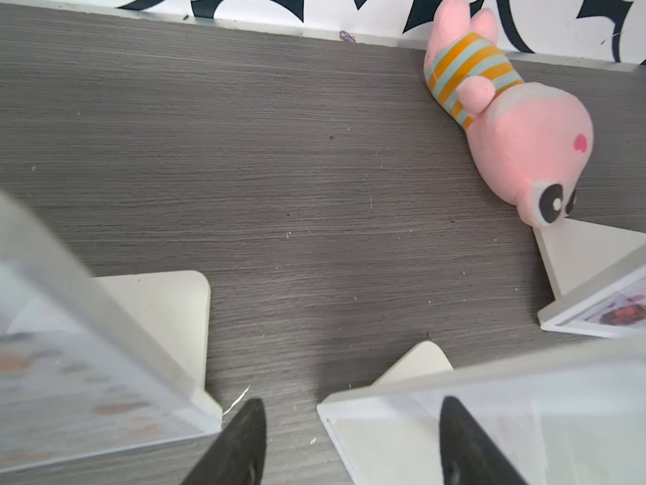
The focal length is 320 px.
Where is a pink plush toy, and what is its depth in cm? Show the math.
Position in the image: (528, 126)
Edge pixels: (430, 37), (575, 186)
Apparent size = sqrt((575 - 430)^2 + (186 - 37)^2) = 208 px
Real size: about 18.1 cm
Distance = focal length * real size / apparent size = 320 * 18.1 / 208 = 27.8 cm
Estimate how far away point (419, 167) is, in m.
0.318
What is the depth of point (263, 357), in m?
0.234
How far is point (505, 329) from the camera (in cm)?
28.0
